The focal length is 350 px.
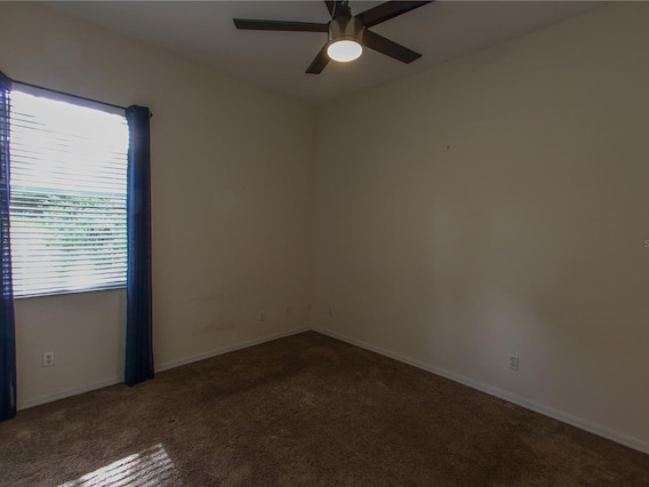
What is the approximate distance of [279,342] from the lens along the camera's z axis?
4.08 metres

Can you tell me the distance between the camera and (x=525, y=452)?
2212 mm

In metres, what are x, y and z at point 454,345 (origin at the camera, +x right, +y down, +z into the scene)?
(1.18, 0.93, 3.21)

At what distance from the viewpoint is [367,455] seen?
214 centimetres

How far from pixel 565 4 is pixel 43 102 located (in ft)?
12.0

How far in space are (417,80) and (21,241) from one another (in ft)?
11.6

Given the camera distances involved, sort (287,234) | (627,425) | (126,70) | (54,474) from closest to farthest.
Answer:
(54,474)
(627,425)
(126,70)
(287,234)

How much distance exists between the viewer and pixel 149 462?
2.02 metres

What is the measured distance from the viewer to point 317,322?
4546 mm

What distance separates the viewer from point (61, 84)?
2.55m

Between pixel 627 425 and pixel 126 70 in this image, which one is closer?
pixel 627 425

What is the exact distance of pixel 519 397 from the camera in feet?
9.22

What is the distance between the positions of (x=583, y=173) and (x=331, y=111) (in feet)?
8.92

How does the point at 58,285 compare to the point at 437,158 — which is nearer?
the point at 58,285

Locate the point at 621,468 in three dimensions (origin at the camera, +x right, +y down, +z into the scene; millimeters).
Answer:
(1754, 1330, 2103)

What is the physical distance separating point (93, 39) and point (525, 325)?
4.02m

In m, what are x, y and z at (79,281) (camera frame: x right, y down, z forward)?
(-1.90, 0.30, 2.70)

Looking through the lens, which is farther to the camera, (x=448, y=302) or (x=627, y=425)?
(x=448, y=302)

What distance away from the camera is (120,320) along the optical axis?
9.64ft

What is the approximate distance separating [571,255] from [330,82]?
2.72m

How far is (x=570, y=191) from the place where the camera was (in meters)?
2.55

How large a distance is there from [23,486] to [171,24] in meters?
3.09

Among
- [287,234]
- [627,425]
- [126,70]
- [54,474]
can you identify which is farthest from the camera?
[287,234]
